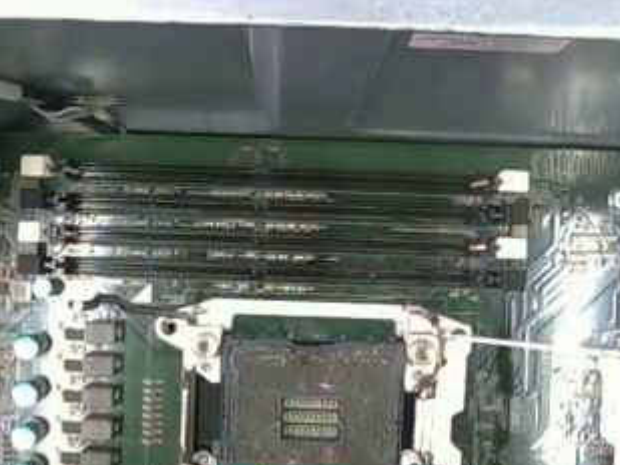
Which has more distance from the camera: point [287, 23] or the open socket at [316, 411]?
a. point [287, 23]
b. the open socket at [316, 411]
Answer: b.
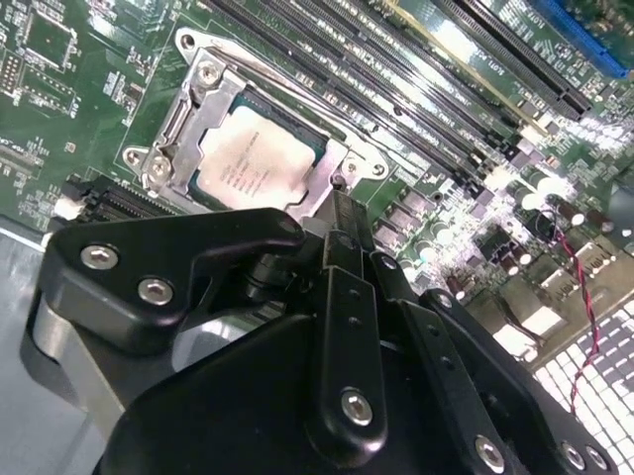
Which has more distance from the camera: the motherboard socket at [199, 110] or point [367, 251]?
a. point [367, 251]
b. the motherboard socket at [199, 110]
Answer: b.
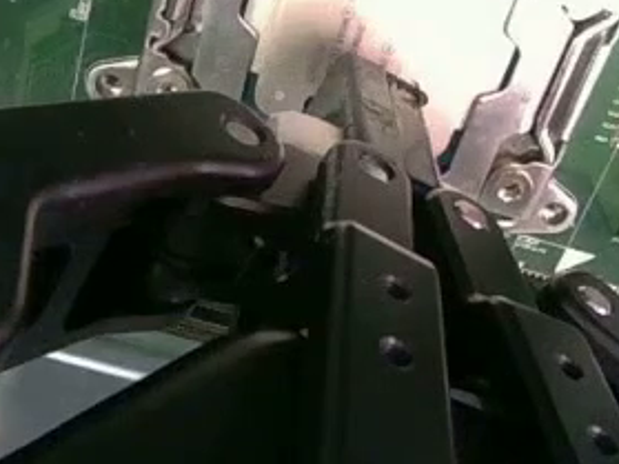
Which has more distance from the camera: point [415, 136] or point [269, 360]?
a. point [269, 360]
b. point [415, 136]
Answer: b.
